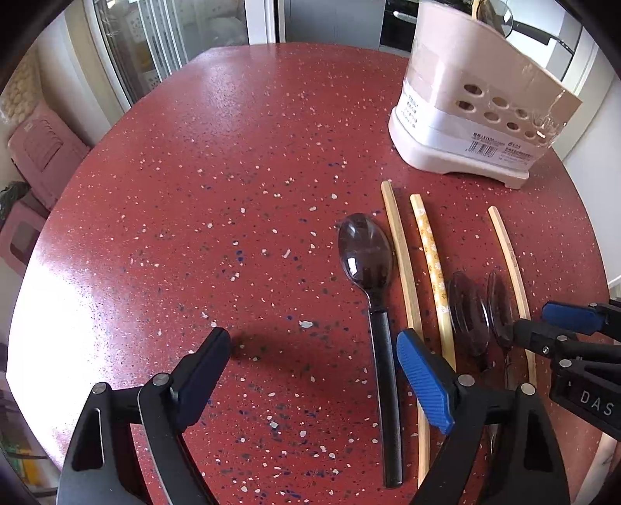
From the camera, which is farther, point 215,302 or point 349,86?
point 349,86

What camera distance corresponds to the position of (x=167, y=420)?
0.05m

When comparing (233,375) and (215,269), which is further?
(215,269)

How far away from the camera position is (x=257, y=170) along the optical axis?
16.3 cm

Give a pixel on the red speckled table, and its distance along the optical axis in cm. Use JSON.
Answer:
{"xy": [193, 194], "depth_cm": 15.5}

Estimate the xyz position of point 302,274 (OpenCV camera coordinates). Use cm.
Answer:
(-0.6, 0.5, 13.2)

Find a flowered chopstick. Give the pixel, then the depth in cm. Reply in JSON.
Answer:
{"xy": [433, 267], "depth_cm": 12.8}

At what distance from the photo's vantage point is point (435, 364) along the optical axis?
78mm

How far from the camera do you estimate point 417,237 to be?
0.14 m

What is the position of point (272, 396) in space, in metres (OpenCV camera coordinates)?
(-0.020, 0.065, 0.105)

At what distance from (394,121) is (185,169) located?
0.589 ft

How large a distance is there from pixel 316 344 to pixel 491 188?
0.20 metres

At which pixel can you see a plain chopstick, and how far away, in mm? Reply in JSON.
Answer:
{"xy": [403, 272], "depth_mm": 128}

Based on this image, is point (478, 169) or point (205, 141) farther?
point (205, 141)

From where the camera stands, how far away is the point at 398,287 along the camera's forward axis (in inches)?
5.07

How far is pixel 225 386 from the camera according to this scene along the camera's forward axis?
0.350ft

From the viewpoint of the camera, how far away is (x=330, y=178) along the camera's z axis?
0.16m

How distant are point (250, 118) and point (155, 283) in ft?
0.56

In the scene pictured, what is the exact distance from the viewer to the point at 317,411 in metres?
0.10

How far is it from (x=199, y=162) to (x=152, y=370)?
0.523 feet

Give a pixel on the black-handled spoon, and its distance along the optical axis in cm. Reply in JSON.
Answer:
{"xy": [367, 264], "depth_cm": 12.5}
